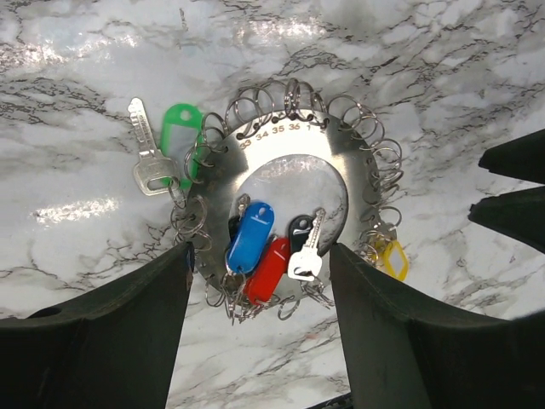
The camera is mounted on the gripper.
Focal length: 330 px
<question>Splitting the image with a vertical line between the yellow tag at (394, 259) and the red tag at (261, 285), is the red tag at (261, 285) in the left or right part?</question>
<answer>left</answer>
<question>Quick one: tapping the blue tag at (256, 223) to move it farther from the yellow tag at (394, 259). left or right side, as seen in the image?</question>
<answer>right</answer>
